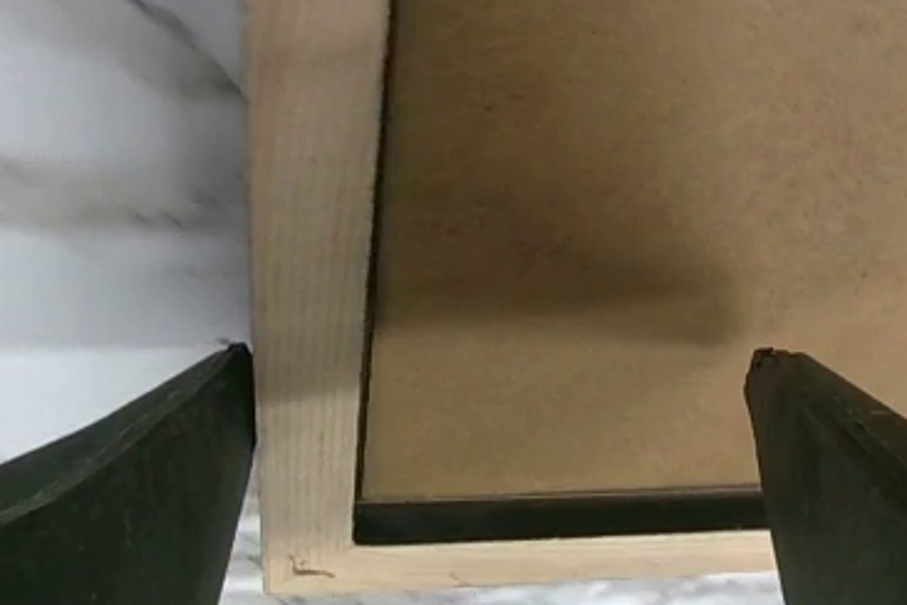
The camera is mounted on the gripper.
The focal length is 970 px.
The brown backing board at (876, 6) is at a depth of 13.2 centimetres.
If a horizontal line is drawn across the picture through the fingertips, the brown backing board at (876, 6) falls above it.
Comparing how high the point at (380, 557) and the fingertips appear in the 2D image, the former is lower.
